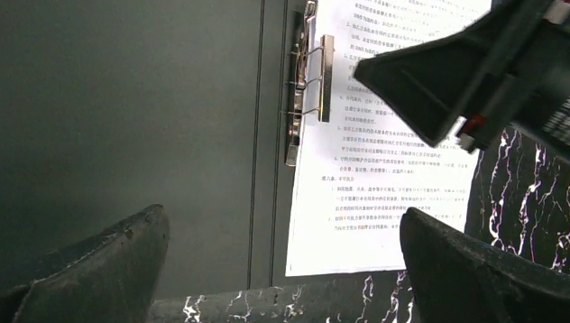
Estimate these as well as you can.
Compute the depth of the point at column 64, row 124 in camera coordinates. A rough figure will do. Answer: It's roughly 26 centimetres from the lens.
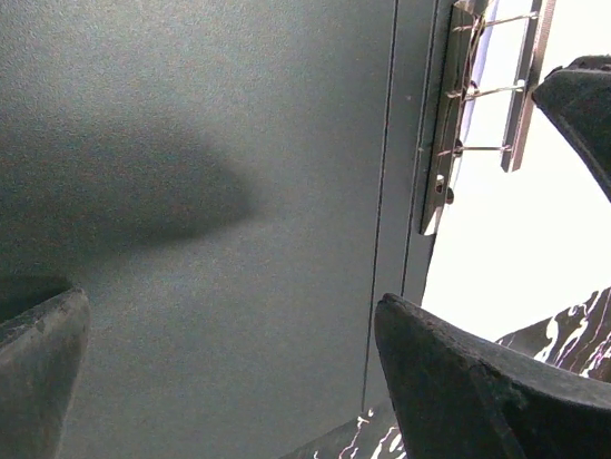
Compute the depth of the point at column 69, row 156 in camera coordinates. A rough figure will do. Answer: It's roughly 13 centimetres from the lens.
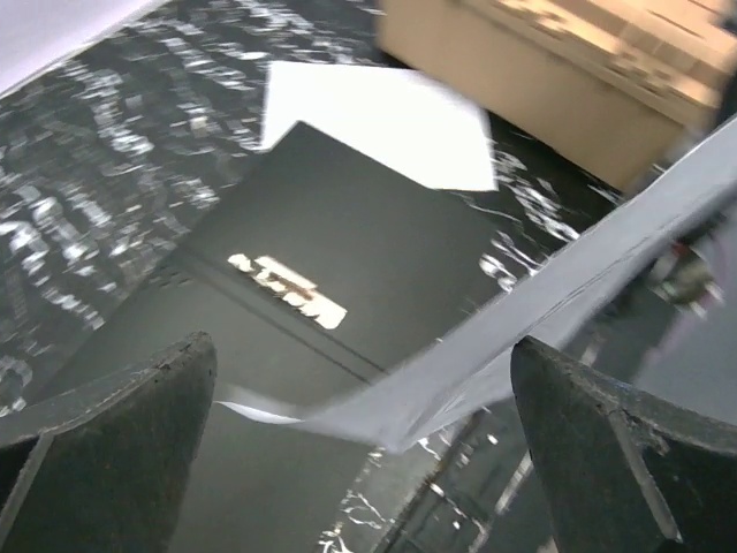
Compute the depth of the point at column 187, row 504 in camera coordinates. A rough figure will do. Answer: It's roughly 45 centimetres from the lens.
